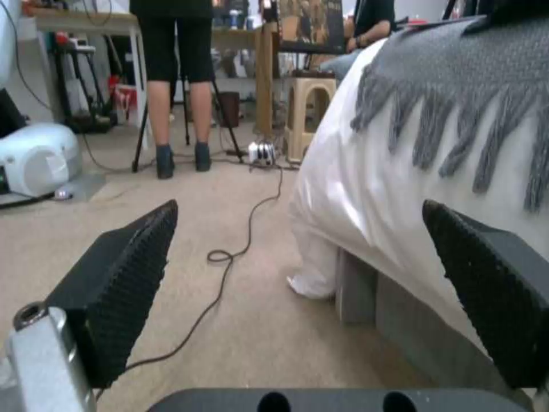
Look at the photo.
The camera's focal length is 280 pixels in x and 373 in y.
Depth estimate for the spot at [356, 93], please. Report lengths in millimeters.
It's about 599 millimeters away.
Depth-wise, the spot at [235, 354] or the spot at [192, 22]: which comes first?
The spot at [235, 354] is in front.
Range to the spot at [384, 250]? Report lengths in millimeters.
Approximately 541 millimeters.
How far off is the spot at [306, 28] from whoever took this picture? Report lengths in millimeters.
The depth is 1838 millimeters.
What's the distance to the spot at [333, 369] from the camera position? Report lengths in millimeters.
Looks like 648 millimeters.
